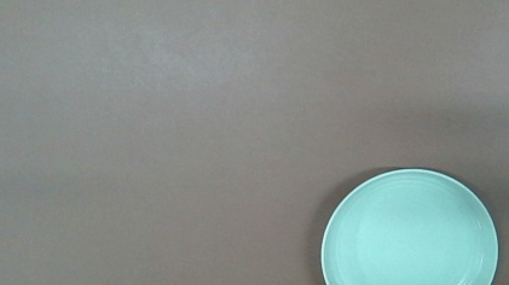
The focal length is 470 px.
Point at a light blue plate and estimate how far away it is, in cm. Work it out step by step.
Position in the image: (409, 243)
Edge pixels: (326, 284), (490, 219)
Apparent size = √((490 - 326)² + (284 - 219)²) = 176 px
Actual size ≈ 20.0 cm
Depth = focal length · actual size / apparent size = 470 · 20.0 / 176 = 53.4 cm
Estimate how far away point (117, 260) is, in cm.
56.1
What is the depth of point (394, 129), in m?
0.532
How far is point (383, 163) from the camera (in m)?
0.539
